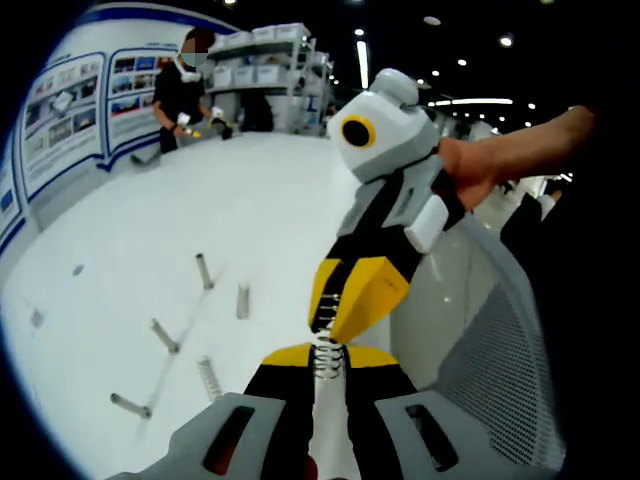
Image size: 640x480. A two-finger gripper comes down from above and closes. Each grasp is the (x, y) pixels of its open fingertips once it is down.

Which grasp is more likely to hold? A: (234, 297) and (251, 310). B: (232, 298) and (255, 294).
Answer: B

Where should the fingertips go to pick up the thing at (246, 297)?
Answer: [[229, 299], [257, 299]]

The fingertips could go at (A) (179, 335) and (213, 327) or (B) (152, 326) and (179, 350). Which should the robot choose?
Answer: B

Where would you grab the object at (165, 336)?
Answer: [[155, 352], [175, 324]]

